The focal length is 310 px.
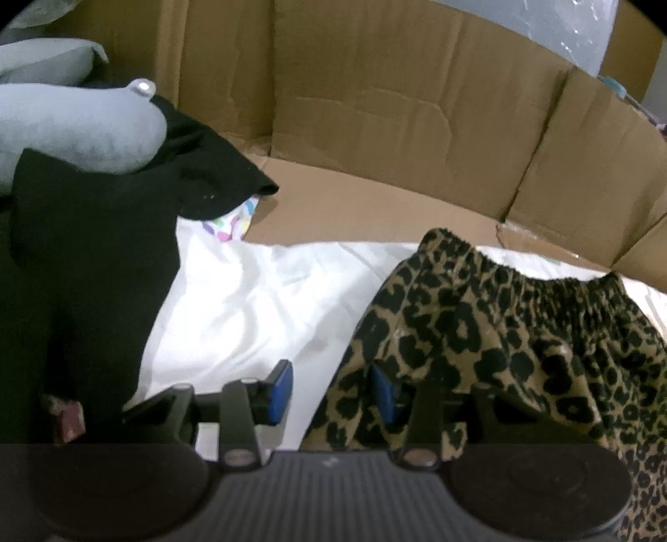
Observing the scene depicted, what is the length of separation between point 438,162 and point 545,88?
0.494 ft

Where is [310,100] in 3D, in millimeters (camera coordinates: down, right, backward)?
(-189, -22, -271)

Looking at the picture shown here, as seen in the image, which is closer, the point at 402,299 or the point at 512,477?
the point at 512,477

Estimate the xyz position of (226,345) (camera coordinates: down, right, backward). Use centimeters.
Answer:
(3.4, -6.0, -16.7)

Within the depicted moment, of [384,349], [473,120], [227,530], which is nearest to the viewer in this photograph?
[227,530]

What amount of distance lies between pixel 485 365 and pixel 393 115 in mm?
246

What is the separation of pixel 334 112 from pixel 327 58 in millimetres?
61

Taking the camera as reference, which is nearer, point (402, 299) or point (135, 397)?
point (135, 397)

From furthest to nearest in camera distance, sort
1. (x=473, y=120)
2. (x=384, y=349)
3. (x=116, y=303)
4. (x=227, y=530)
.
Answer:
(x=473, y=120) → (x=384, y=349) → (x=116, y=303) → (x=227, y=530)

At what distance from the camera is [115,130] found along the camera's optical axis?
5.88 inches

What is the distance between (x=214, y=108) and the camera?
0.29 metres

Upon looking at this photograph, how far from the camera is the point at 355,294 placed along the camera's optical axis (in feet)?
0.68

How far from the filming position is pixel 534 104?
21.5 centimetres

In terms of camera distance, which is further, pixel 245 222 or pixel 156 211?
pixel 245 222

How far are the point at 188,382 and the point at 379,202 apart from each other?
0.26m

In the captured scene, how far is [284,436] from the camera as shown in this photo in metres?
0.14

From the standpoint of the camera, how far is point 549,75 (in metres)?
0.18

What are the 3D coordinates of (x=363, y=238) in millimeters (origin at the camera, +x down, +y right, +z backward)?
(-45, 29, -284)

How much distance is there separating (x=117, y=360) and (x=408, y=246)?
23.0cm

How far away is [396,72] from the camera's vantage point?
235 millimetres

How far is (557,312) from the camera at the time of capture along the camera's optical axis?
201 millimetres

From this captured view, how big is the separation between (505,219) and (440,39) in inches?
8.70

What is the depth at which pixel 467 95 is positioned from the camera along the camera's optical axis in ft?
0.77
